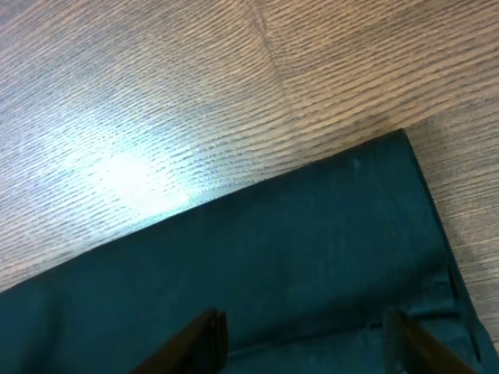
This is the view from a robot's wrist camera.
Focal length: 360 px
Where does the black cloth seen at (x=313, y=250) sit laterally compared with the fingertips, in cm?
0.5 centimeters to the right
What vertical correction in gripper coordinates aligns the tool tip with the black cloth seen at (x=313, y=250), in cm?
3.7 centimeters down
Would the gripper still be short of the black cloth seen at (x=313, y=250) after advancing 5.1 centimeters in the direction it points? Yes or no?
yes
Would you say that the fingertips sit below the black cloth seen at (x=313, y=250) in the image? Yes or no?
yes
